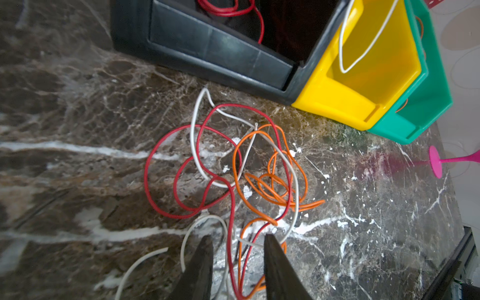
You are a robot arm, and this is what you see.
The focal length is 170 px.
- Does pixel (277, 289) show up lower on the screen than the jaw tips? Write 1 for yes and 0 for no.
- 1.
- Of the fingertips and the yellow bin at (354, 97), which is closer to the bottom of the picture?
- The fingertips.
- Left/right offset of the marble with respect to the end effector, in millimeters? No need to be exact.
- 83 mm to the left.
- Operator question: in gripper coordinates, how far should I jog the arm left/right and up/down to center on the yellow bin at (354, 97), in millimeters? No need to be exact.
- 109 mm to the right, then 58 mm up.
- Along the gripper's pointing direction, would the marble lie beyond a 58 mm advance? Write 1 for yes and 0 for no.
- 0
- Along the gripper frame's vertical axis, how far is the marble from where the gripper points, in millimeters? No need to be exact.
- 67 mm up.
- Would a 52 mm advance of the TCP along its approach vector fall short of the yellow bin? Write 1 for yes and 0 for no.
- 1
